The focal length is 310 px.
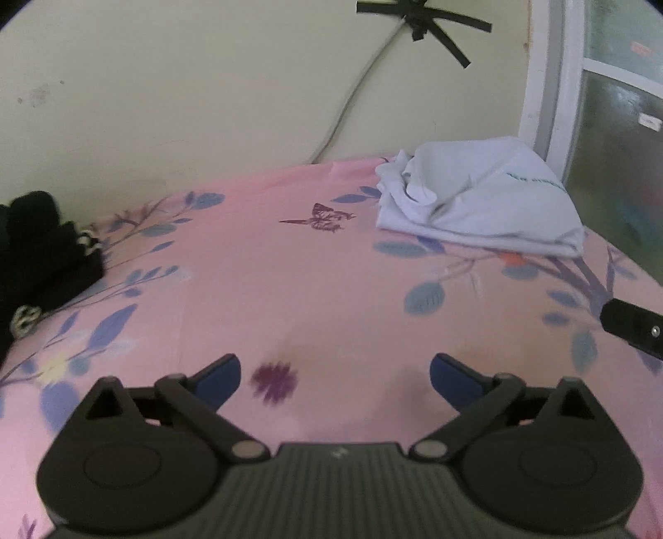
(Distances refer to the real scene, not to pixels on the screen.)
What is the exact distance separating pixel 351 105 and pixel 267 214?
190 mm

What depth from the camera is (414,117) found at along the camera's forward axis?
15.64 inches

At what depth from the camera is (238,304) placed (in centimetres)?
21.1

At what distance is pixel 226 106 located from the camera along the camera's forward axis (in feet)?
1.03

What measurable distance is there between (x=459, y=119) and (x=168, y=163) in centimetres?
43.2

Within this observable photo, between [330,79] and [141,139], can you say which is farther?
[330,79]

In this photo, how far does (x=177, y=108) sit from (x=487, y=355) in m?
0.40

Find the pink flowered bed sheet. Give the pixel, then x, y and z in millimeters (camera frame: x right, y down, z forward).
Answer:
(289, 290), at (-34, 2, 223)

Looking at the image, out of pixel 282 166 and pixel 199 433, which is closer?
pixel 199 433

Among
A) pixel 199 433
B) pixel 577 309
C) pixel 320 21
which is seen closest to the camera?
pixel 199 433

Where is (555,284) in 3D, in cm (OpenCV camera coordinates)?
(19.1, -0.2, 22.4)

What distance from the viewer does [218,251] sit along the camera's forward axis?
0.27 meters

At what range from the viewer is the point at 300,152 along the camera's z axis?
1.257ft

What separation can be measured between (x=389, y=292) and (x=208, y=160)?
0.29m

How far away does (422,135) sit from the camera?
418 mm

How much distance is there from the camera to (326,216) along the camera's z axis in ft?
1.06

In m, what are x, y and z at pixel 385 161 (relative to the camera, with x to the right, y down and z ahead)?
(0.068, -0.176, 0.409)

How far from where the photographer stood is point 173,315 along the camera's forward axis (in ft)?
0.66

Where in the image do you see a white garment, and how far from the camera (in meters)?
(485, 203), 0.262 meters
